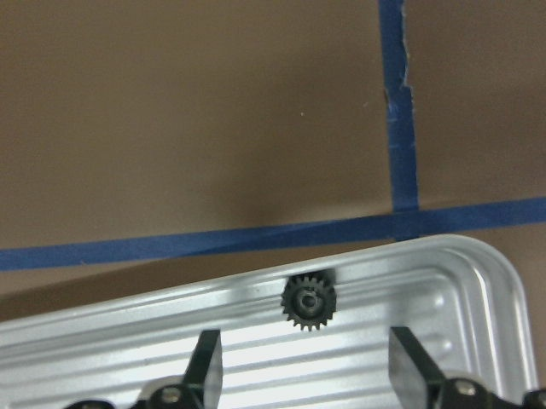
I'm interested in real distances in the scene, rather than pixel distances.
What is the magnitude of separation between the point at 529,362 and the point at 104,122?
7.74 inches

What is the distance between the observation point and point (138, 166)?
0.536 feet

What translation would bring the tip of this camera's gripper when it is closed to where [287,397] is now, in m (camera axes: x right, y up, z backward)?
(-0.006, -0.026, -0.011)

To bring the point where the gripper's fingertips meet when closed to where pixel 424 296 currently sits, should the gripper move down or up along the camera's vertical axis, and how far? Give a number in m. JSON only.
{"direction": "up", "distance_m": 0.021}

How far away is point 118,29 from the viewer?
0.155 metres

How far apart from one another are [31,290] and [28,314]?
0.012 meters

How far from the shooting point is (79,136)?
164 mm

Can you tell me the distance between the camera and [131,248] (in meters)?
0.169

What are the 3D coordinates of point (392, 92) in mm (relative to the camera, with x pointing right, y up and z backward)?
(44, 42, -148)

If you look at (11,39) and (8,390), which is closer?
(11,39)

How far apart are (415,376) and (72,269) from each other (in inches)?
5.67

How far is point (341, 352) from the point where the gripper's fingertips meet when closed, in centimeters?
1.7

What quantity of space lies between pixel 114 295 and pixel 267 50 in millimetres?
121

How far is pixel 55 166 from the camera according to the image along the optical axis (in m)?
0.167

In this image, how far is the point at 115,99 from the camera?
16.0cm

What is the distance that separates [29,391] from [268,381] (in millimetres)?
114

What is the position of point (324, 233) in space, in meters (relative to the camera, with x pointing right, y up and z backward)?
(0.020, -0.012, -0.159)

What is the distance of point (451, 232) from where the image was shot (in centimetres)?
15.4

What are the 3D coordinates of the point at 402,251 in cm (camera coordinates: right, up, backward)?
(5.0, -1.8, -15.4)

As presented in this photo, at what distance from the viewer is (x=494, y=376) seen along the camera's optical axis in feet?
0.523

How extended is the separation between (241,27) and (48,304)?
0.480 feet

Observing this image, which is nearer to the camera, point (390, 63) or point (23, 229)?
point (390, 63)

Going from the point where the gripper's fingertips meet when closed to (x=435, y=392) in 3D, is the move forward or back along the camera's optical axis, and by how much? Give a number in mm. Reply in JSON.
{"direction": "back", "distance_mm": 48}

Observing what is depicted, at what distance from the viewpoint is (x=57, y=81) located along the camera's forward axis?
161mm

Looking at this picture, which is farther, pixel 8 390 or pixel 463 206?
pixel 8 390
